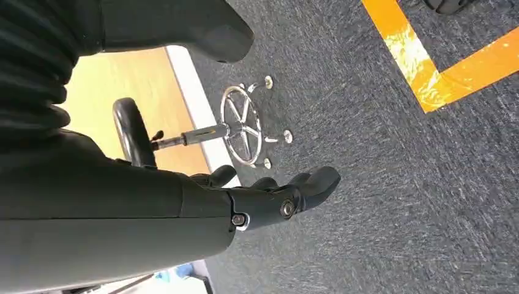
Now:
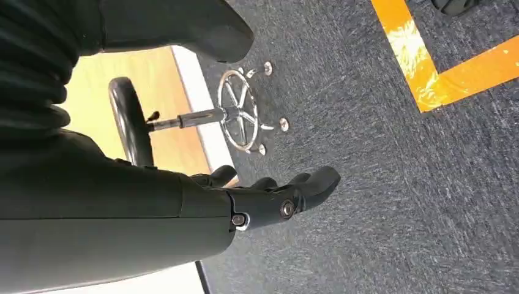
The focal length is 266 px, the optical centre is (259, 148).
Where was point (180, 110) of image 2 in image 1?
[184, 128]
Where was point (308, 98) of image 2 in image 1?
[310, 108]
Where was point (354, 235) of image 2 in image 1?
[367, 245]
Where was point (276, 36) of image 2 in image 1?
[274, 50]
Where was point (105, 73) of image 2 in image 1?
[109, 94]
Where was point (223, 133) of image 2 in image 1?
[227, 149]
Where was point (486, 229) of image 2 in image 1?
[506, 230]
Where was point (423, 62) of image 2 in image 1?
[423, 63]
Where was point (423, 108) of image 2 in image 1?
[427, 109]
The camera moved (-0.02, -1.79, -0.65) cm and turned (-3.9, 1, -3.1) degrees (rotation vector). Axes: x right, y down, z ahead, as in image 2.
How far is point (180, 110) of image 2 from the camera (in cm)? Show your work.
Same point in image 1: (184, 128)
Lens distortion: small
Corrected for the turn = (184, 128) rotated by (3.9, -1, 3.1) degrees = (180, 105)
Parallax in y = 105 - 110 = -5 px, too small to triangulate
Depth: about 147.6 cm
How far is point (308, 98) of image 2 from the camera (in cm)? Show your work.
Same point in image 1: (310, 108)
Lens distortion: small
Corrected for the turn = (310, 108) rotated by (3.9, -1, 3.1) degrees = (308, 92)
Parallax in y = 92 - 98 = -6 px, too small to triangulate
Depth: about 82.6 cm
